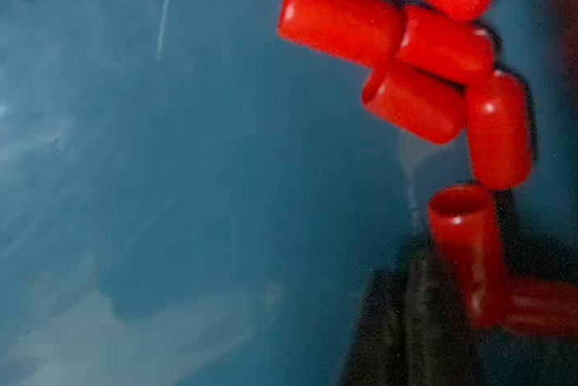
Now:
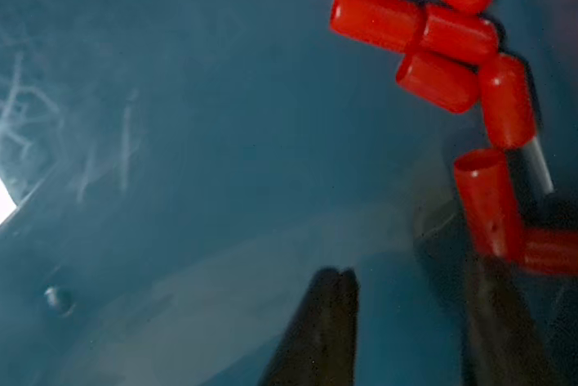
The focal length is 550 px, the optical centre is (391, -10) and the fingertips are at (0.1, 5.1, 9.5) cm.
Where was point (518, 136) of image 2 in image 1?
[511, 173]
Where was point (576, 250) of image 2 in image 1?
[570, 306]
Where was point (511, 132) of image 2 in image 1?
[503, 169]
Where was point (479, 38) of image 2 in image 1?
[471, 51]
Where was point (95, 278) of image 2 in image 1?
out of view
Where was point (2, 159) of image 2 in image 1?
out of view
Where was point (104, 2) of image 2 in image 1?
out of view
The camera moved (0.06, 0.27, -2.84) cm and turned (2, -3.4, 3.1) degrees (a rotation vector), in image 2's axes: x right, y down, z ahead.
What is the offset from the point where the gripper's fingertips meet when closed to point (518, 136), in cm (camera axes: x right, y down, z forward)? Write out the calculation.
Match in image 1: (511, 173)
Lens distortion: small
With the camera's turn undone = (511, 173) rotated by (-2, 3.4, -3.1) degrees = (558, 190)
Parallax in y = 190 − 136 = 54 px
Pixels from centre = 190 − (-10) = 200 px
Depth = (focal length × move down − pixels from centre × move ahead) / parallax = (550 × 0.27 − 200 × (-2.84)) / 54 = (148.5 − (-568)) / 54 = 716.5 / 54 = 13.3 cm
Right of the camera ≈ 3.1 cm
Down from the camera ≈ 3.3 cm
From the fingertips = (right, down, depth) − fingertips = (3.1, 3.3, 13.3) − (0.1, 5.1, 9.5) = (3.0, -1.8, 3.8) cm
Is that point where the fingertips would close? no
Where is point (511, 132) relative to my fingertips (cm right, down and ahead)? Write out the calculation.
Match in image 1: (503, 169)
Lens distortion: small
With the camera's turn undone = (503, 169) rotated by (-2, 3.4, -3.1) degrees = (549, 186)
Parallax in y = 186 − 132 = 54 px
Pixels from centre = 186 − (-10) = 196 px
Depth = (focal length × move down − pixels from centre × move ahead) / parallax = (550 × 0.27 − 196 × (-2.84)) / 54 = (148.5 − (-556.64)) / 54 = 705.14 / 54 = 13.1 cm
Right of the camera ≈ 2.9 cm
Down from the camera ≈ 3.1 cm
From the fingertips = (right, down, depth) − fingertips = (2.9, 3.1, 13.1) − (0.1, 5.1, 9.5) = (2.8, -2.0, 3.6) cm
Is that point where the fingertips would close? no
